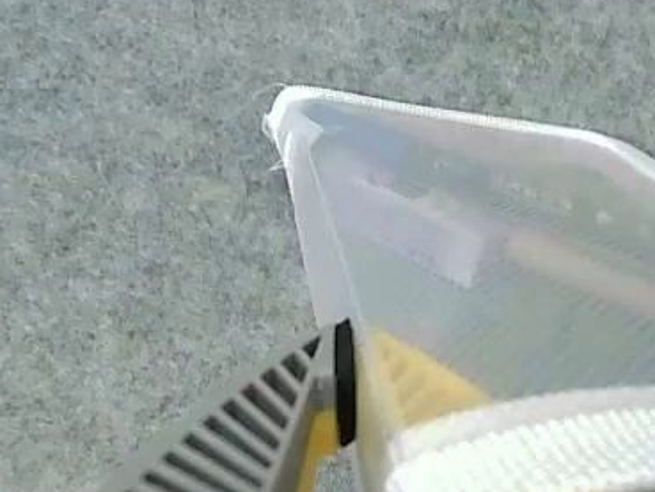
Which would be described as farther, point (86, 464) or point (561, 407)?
point (86, 464)

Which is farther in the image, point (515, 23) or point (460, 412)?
point (515, 23)

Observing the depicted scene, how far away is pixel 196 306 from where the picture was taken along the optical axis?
284 mm

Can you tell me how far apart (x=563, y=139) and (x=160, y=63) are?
149 mm

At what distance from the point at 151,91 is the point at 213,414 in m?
0.211

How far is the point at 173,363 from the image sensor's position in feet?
0.924

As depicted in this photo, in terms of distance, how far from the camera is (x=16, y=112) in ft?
0.976

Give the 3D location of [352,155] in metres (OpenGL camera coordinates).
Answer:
(0.009, 0.032, -0.283)

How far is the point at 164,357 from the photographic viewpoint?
0.282 meters

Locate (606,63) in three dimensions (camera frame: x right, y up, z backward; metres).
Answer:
(0.103, 0.068, -0.291)

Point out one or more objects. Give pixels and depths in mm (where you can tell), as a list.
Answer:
- grey table (54, 18): 302 mm
- clear pouch (551, 249)

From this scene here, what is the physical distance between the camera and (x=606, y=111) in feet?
0.944

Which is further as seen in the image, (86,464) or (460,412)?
(86,464)

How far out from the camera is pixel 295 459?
105 millimetres

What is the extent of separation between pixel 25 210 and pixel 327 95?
0.113 m

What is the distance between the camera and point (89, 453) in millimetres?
279

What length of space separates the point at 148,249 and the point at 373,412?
0.192m

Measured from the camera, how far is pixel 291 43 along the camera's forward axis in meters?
0.297
